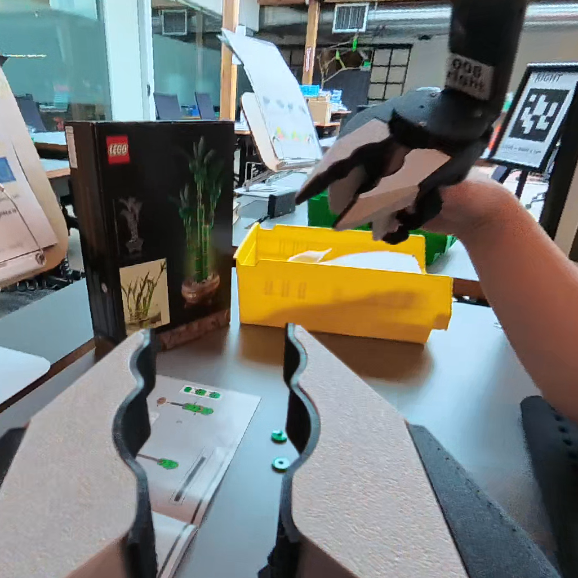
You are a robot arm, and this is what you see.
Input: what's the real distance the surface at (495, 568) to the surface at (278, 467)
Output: 346 millimeters
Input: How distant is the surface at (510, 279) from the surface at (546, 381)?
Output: 96 millimeters
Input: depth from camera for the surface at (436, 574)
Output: 63 millimeters
